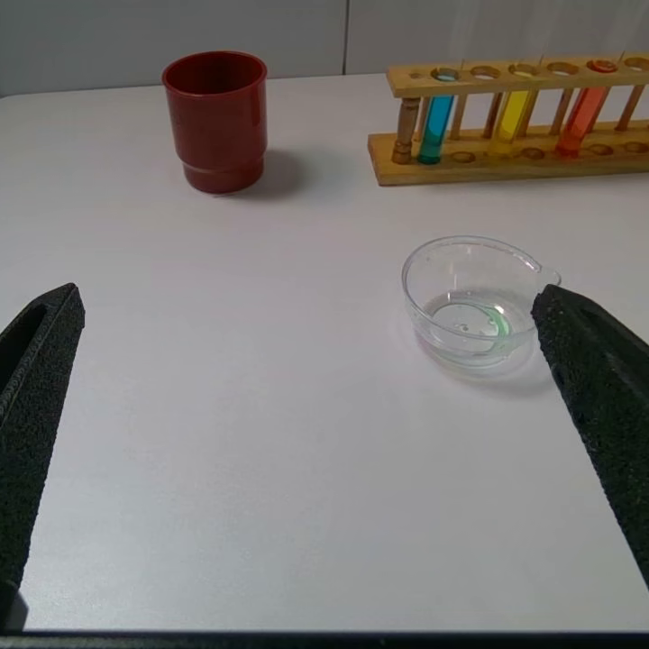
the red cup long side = 116 millimetres.
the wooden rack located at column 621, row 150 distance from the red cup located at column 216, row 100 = 339 millimetres.
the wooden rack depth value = 482 millimetres.
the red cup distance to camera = 427 millimetres.
